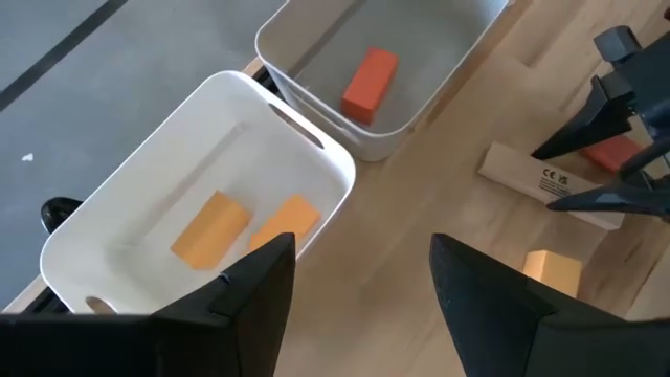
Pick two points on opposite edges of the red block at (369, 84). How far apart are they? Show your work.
True span ≈ 3.1 cm
Endpoints: (353, 77), (384, 92)
Apparent span = √((384 - 353)² + (92 - 77)²) = 34 px
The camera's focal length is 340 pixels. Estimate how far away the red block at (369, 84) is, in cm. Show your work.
Distance = focal length · true span / apparent span = 340 · 3.1 / 34 = 31.0 cm
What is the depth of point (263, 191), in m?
0.308
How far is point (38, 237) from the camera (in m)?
1.179
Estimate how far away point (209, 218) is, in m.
0.278
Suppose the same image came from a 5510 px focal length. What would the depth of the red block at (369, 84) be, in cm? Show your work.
Distance = focal length · true span / apparent span = 5510 · 3.1 / 34 = 502.4 cm
